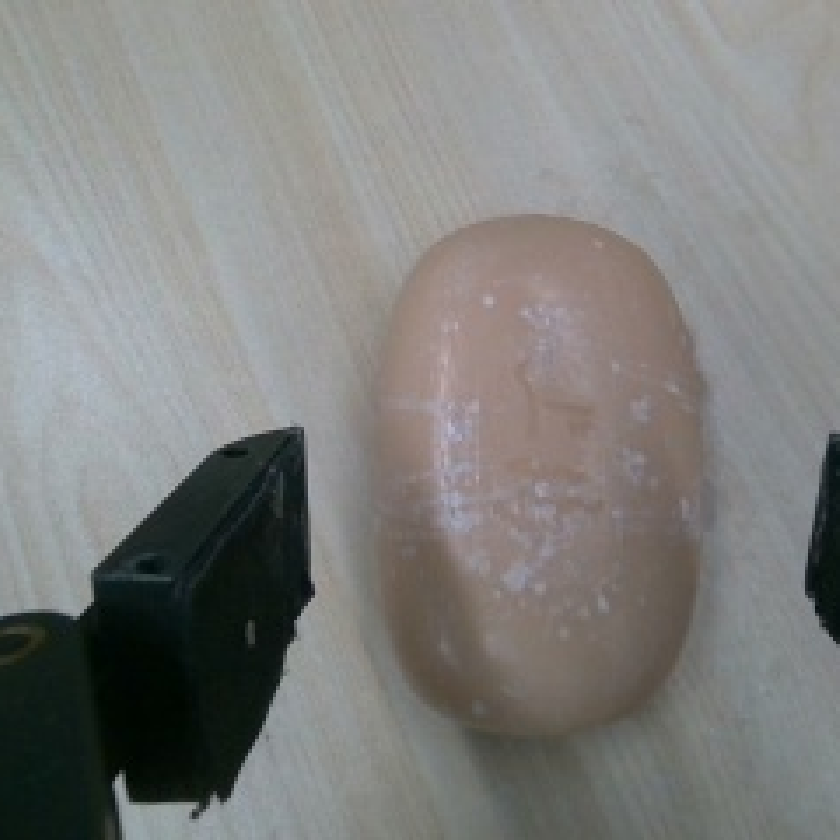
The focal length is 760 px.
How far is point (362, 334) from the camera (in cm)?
15.4
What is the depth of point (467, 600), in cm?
12.1
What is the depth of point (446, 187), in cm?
16.1
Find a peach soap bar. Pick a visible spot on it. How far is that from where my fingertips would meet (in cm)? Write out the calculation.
Where the fingertips would meet: pixel (545, 463), depth: about 11.2 cm
Peach soap bar: pixel (540, 470), depth: about 12.4 cm
Forward = object depth - fingertip depth = 12.4 - 11.2 = 1.2 cm
Right of the fingertips: about 0.0 cm
Down from the fingertips: about 0.2 cm
Total distance = sqrt(forward^2 + right^2 + down^2) = sqrt(1.2^2 + 0.0^2 + 0.2^2) = 1.2 cm
